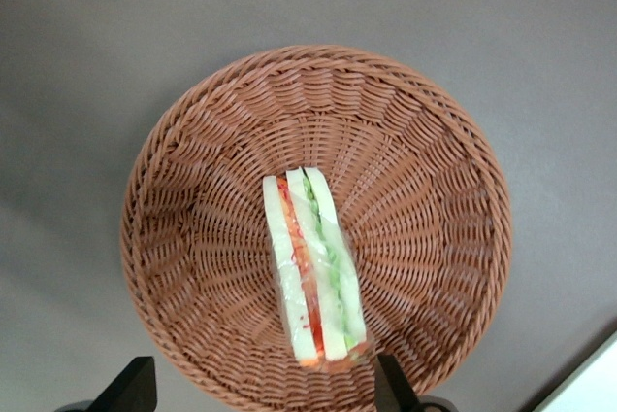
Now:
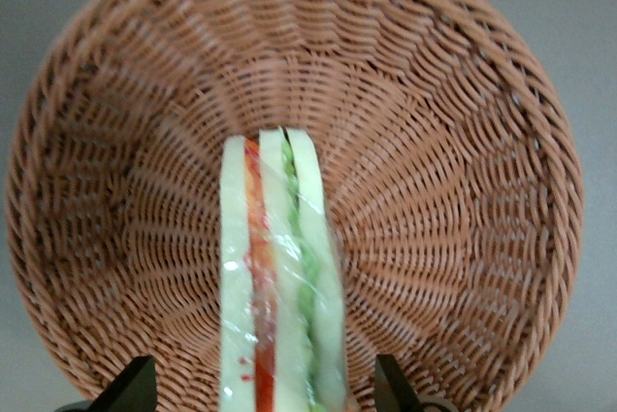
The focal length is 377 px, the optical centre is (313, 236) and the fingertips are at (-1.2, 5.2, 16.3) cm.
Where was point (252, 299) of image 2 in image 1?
[301, 282]
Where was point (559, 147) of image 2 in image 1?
[487, 164]
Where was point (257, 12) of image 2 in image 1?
[278, 94]
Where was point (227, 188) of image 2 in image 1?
[270, 213]
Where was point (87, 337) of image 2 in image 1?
[177, 328]
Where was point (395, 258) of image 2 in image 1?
[389, 249]
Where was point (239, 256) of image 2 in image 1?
[287, 256]
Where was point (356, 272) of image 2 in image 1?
[362, 262]
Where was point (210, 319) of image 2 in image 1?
[259, 308]
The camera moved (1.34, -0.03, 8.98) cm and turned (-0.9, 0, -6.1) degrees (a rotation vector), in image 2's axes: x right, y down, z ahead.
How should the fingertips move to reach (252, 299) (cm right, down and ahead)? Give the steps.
In image 1: (301, 282)
Lens distortion: small
With the camera's turn undone = (301, 282) rotated by (0.9, 0, 6.1) degrees = (297, 274)
Shift in x = 297 - 252 = 45 px
Pixels from centre = 297 - 313 = -16 px
Depth = (focal length × move right - pixels from centre × move ahead) / shift = (377 × 1.34 - (-16) × 8.98) / 45 = (505.18 - (-143.68)) / 45 = 648.86 / 45 = 14.4 cm
Right of the camera = (x - centre x) × depth / focal length = (252 - 313) × 14.4 / 377 = -2.3 cm
Down from the camera = (y - centre y) × depth / focal length = (299 - 236) × 14.4 / 377 = 2.4 cm
Offset = (right, down, depth) - fingertips = (-2.3, 2.4, 14.4) - (-1.2, 5.2, 16.3) = (-1.1, -2.8, -1.9) cm
Between the fingers? no
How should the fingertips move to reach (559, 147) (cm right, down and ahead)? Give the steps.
In image 1: (487, 164)
Lens distortion: small
With the camera's turn undone = (487, 164) rotated by (0.9, 0, 6.1) degrees = (494, 177)
Shift in x = 494 - 559 = -65 px
Pixels from centre = 494 - 313 = 181 px
Depth = (focal length × move right - pixels from centre × move ahead) / shift = (377 × 1.34 - 181 × 8.98) / (-65) = (505.18 - 1625.38) / (-65) = -1120.2 / (-65) = 17.2 cm
Right of the camera = (x - centre x) × depth / focal length = (559 - 313) × 17.2 / 377 = 11.2 cm
Down from the camera = (y - centre y) × depth / focal length = (147 - 236) × 17.2 / 377 = -4.1 cm
Offset = (right, down, depth) - fingertips = (11.2, -4.1, 17.2) - (-1.2, 5.2, 16.3) = (12.4, -9.3, 0.9) cm
Between the fingers? no
